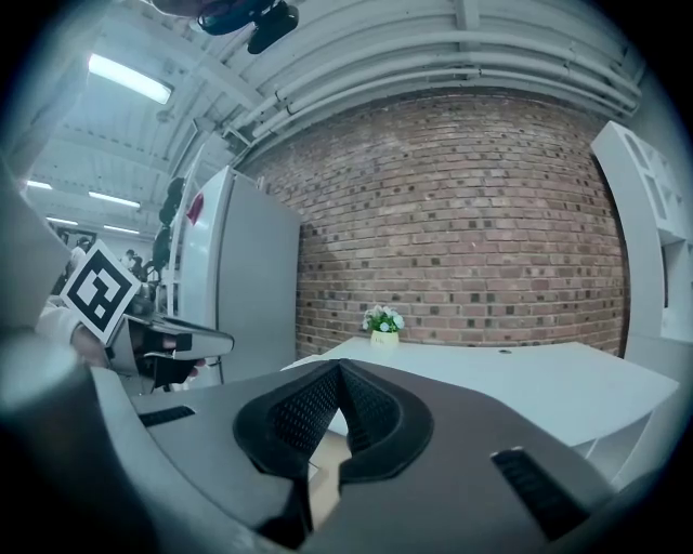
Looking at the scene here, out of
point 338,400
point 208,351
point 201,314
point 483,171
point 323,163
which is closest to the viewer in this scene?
point 338,400

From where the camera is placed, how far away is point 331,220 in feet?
3.118

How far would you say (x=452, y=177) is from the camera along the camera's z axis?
2.232ft

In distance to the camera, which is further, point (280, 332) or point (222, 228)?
point (280, 332)

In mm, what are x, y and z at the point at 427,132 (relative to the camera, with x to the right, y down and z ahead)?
(476, -859, 728)

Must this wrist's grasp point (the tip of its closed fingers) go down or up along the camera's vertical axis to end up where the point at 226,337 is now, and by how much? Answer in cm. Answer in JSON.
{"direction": "down", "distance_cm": 2.4}

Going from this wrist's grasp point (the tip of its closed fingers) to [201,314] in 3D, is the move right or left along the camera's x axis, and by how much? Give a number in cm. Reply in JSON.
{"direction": "left", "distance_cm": 55.2}

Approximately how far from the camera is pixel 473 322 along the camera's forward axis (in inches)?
24.27

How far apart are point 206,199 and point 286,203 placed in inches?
24.56

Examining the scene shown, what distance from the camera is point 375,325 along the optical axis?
679 mm

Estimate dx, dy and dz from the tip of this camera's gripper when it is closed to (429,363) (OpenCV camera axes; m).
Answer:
(0.297, 0.253, 0.397)

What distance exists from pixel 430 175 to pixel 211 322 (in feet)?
3.957

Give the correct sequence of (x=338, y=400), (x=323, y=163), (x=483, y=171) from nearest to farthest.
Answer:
(x=338, y=400)
(x=483, y=171)
(x=323, y=163)

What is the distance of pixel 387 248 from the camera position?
80.9 cm

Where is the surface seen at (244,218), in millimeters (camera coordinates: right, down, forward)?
(-452, -257, 626)

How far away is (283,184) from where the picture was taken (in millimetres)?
1156

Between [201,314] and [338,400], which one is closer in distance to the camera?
[338,400]

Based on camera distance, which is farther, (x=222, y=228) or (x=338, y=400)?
(x=222, y=228)

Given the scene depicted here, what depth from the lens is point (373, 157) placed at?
86.1 cm

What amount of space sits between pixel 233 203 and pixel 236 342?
587 millimetres

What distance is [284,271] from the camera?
2.825 ft

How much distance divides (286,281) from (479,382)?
36.72 inches

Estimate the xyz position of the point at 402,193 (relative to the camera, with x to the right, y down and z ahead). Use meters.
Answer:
(0.291, -0.442, 0.787)

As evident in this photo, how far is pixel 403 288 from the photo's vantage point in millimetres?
766

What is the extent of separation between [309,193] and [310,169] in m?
0.208

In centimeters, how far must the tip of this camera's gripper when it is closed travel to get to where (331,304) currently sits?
82.5

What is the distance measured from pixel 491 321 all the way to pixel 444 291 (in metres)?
0.262
